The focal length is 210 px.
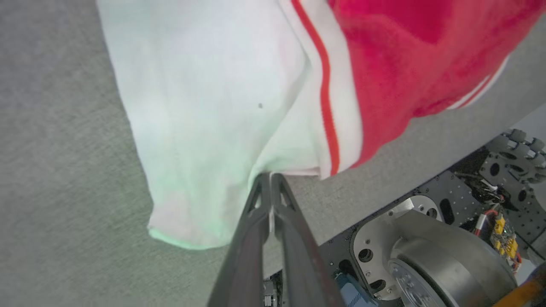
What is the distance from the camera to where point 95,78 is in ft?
0.29

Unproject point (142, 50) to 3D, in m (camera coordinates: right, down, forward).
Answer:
(-0.056, -0.042, 0.088)

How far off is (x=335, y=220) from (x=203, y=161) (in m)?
0.09

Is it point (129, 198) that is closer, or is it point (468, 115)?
point (129, 198)

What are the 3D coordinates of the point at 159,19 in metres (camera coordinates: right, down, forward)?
(-0.047, -0.054, 0.086)

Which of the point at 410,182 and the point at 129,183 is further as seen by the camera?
the point at 410,182

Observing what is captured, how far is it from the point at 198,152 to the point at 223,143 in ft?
0.04

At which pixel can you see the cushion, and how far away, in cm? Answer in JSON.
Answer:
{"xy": [64, 170], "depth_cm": 9.5}

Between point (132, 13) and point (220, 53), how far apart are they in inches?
1.53

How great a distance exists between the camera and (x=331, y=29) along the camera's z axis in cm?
9.7

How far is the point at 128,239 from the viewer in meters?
0.11

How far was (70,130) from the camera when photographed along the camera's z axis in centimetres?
9.1

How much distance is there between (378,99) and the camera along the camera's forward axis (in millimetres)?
106

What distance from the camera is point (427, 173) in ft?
0.44

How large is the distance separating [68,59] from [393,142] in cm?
16.8

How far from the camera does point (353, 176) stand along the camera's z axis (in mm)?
126

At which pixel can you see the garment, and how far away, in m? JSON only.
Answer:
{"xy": [239, 85], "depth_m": 0.099}

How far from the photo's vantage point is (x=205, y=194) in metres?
0.11
